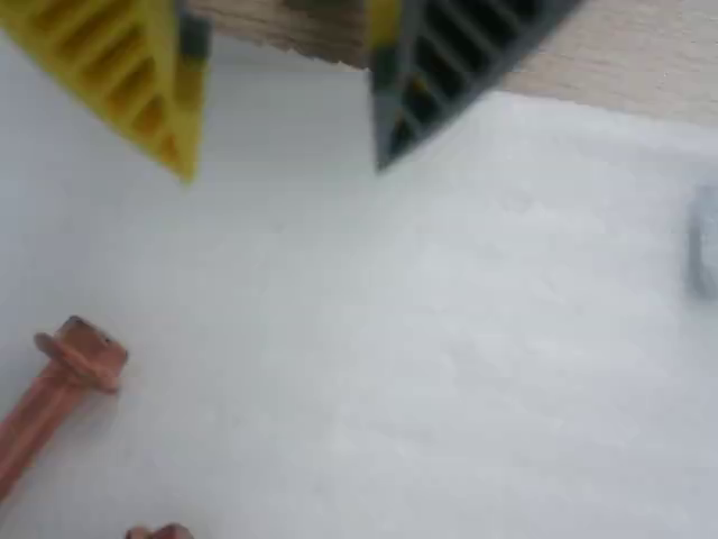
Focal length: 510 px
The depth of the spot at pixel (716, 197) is 19 cm.
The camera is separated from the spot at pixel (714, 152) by 19 cm.
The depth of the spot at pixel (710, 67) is 19 cm.
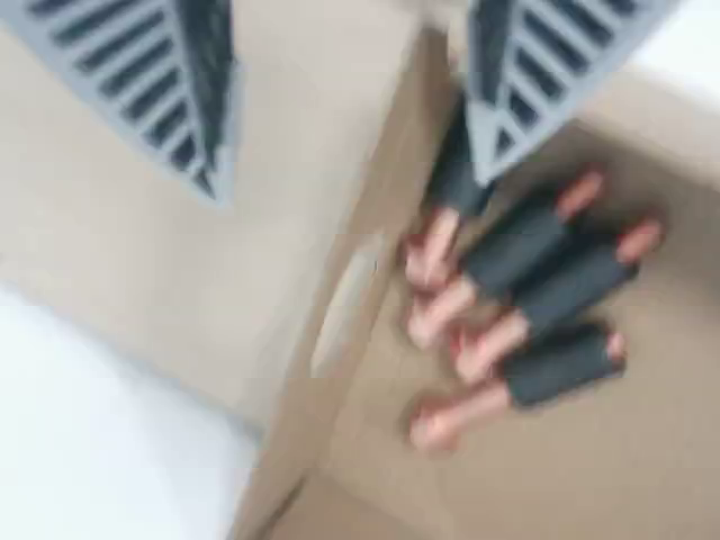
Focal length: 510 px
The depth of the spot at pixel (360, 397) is 24 cm.
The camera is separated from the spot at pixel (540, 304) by 19 cm.
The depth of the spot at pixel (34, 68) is 23 cm.
